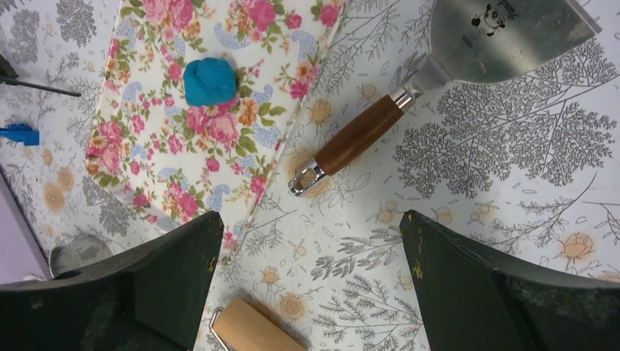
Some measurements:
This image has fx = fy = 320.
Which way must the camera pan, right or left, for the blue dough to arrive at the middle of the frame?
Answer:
left
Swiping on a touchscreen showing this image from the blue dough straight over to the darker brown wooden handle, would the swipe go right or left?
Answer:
right
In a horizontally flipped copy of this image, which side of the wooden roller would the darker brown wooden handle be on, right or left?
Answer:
left
